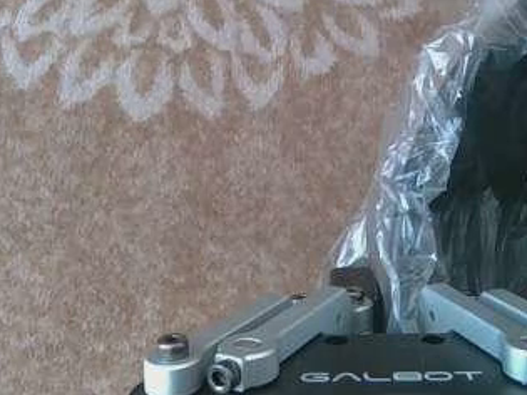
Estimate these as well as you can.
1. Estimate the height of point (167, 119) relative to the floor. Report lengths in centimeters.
0.0 cm
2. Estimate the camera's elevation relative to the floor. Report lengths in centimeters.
43.8 cm
